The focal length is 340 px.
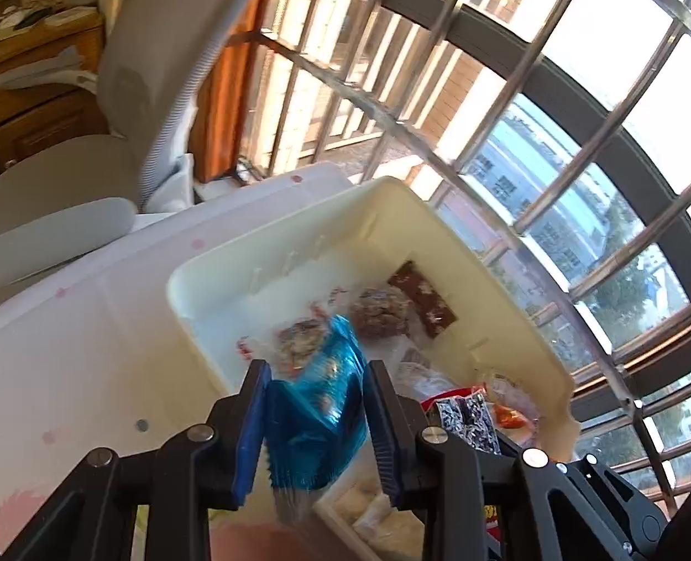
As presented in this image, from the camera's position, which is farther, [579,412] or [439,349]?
[579,412]

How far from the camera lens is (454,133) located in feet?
1.348

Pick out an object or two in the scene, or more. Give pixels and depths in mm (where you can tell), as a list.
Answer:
- grey chair (160, 93): 328 mm
- crinkly blue packet (320, 403): 104 mm
- pale counter (55, 347): 210 mm
- barred window (563, 93)

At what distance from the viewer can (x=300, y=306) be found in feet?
1.029

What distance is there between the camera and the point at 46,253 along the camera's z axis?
0.760ft

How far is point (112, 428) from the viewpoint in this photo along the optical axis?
201 mm

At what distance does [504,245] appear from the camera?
0.422m

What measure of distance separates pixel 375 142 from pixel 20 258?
1.626 ft

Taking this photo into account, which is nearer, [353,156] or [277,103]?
[353,156]

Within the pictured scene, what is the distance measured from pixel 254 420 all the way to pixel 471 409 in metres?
0.101

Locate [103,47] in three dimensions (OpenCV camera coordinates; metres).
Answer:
(-0.534, -0.546, 0.490)

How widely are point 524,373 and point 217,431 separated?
0.324 metres

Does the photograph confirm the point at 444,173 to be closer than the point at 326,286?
No

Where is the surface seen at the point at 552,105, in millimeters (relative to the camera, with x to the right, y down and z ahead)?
(246, -200, 303)

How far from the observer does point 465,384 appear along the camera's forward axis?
1.085 feet

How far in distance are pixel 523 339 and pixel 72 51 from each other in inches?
37.75

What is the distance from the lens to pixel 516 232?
40.0 cm

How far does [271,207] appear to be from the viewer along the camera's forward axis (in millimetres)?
369
